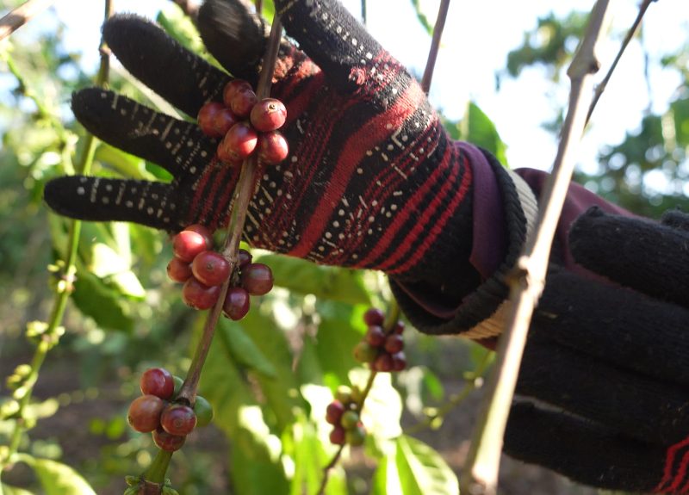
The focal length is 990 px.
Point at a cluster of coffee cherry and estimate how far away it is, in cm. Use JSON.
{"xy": [214, 274], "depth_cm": 38.1}
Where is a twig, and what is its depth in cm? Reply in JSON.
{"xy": [237, 224], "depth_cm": 38.8}
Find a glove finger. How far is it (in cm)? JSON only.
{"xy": [144, 131], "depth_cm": 44.1}
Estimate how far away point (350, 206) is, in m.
0.465
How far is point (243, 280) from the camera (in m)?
0.407
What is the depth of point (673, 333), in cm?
42.2
